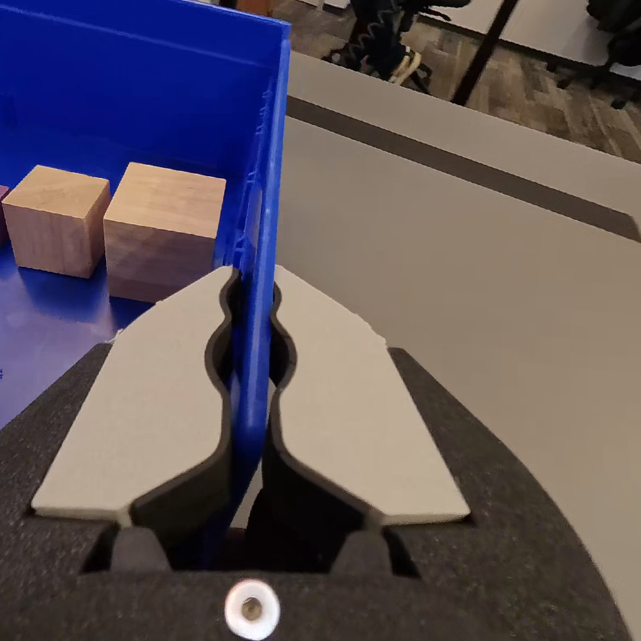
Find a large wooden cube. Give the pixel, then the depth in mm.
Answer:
[165,229], 184 mm

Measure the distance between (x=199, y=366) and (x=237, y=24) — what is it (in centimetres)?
26.0

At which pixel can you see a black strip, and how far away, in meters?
[462,163], 0.444 meters

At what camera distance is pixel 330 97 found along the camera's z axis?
47.5 cm

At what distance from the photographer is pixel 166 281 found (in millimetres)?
207

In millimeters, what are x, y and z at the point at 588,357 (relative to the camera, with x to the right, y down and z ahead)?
(157, 22, 300)

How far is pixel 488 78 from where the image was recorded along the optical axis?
3322 millimetres

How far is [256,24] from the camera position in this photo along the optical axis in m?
0.261

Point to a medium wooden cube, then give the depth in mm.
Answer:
(57,217), 186 mm

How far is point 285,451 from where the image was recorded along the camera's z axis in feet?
0.237

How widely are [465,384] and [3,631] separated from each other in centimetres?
23.7

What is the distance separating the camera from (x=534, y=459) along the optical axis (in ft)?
0.769

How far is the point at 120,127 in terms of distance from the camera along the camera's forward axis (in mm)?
292

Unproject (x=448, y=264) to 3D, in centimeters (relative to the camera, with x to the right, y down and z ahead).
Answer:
(8.4, -3.9, 32.5)

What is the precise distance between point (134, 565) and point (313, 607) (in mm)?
23

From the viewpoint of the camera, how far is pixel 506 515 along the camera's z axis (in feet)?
0.228

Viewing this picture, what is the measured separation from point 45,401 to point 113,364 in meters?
0.014
